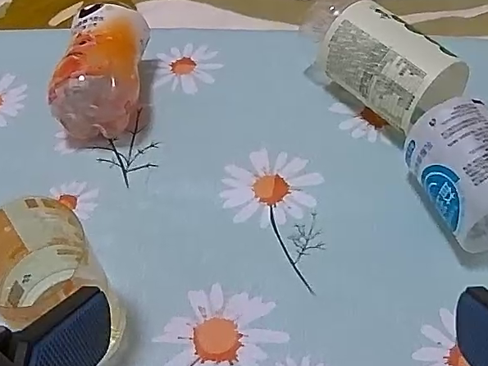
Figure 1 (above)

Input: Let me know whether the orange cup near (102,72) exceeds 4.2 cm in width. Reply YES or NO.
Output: YES
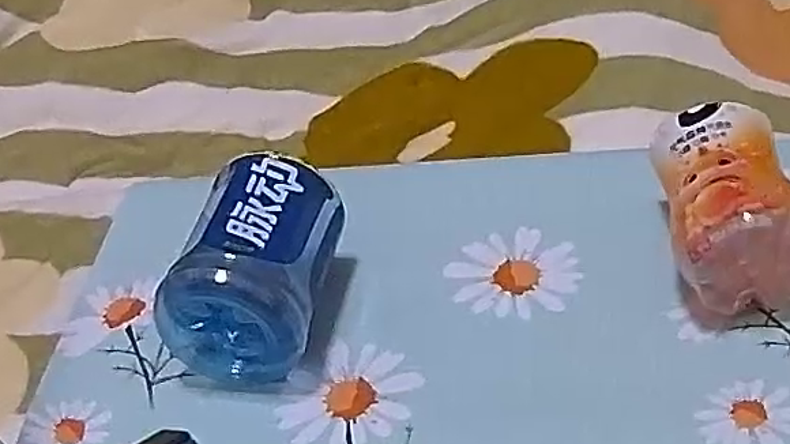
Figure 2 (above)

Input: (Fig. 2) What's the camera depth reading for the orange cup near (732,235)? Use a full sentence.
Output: Along the camera's viewing axis, the orange cup near (732,235) is 40.3 cm out.
